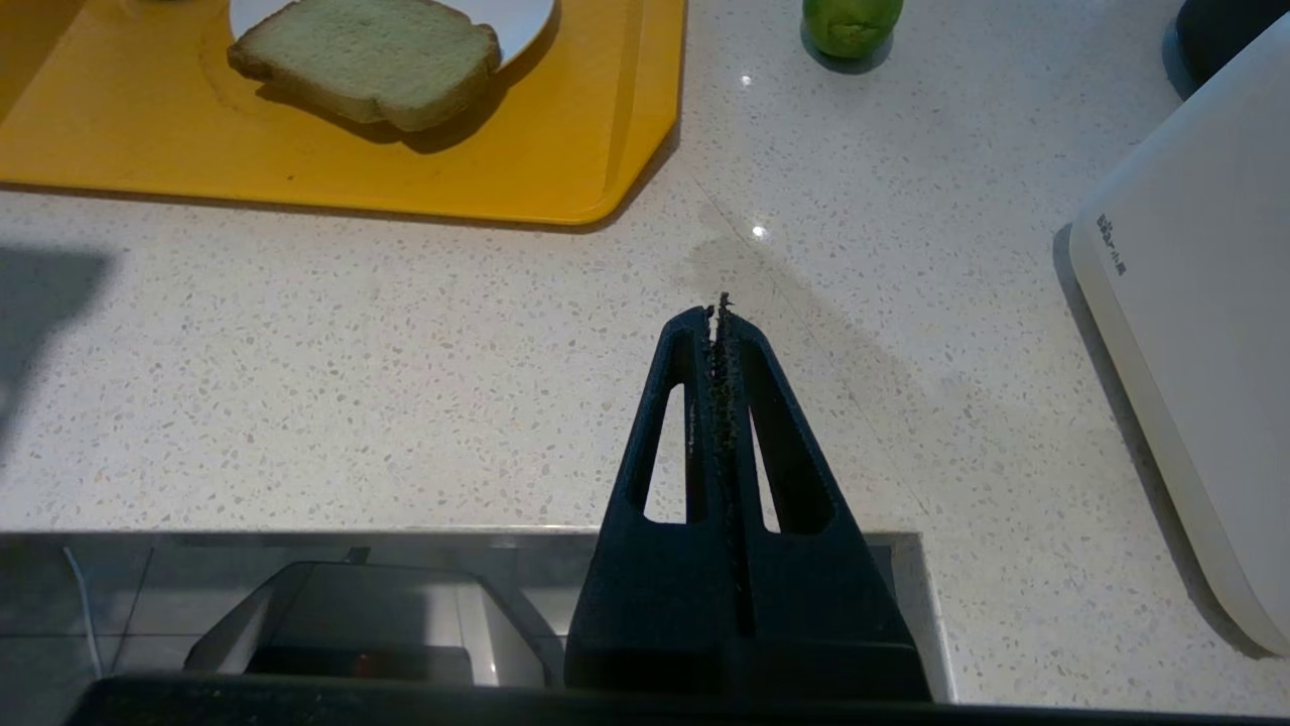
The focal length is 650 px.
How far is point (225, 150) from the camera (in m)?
0.376
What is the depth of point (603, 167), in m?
0.381
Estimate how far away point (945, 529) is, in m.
0.302
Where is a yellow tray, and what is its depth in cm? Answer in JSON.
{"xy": [132, 117], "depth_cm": 38.4}
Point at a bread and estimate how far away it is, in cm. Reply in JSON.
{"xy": [391, 62], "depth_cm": 37.2}
